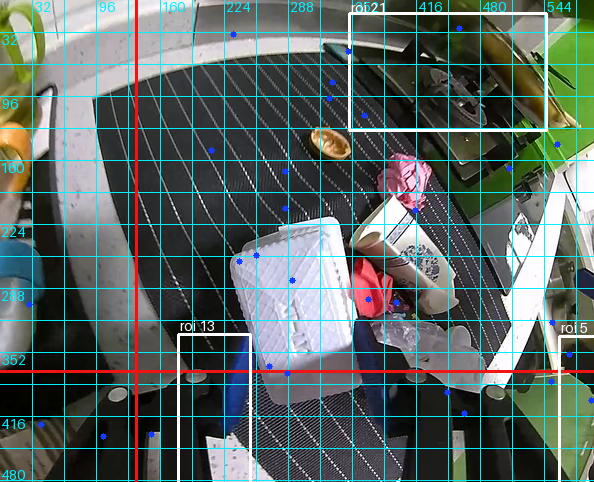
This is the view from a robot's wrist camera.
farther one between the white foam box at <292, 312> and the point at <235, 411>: The white foam box at <292, 312>.
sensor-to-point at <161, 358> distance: 13.8 centimetres.
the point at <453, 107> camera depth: 29.5 centimetres.
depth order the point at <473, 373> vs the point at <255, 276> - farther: The point at <473, 373>.
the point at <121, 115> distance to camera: 18.6 centimetres.
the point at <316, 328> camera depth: 9.8 centimetres.
